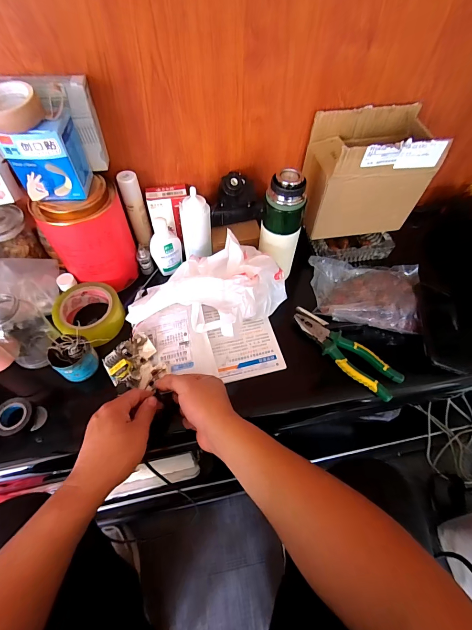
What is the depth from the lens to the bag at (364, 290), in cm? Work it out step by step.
Opposite edges: (312, 289), (417, 299)
Physical size across the line of sight ≈ 18.8 cm
Apparent size = √((417 - 312)² + (299 - 289)²) = 105 px
Focal length ≈ 310 px
Distance = focal length · physical size / apparent size = 310 · 18.8 / 105 = 55.5 cm
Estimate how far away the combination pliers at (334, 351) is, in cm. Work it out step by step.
Opposite edges: (297, 307), (399, 383)
Physical size across the line of sight ≈ 21.0 cm
Apparent size = √((399 - 297)² + (383 - 307)²) = 127 px
Distance = focal length · physical size / apparent size = 310 · 21.0 / 127 = 51.3 cm
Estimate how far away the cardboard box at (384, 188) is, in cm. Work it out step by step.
Opposite edges: (304, 158), (445, 158)
Physical size across the line of sight ≈ 25.7 cm
Apparent size = 445 - 304 = 141 px
Distance = focal length · physical size / apparent size = 310 · 25.7 / 141 = 56.5 cm
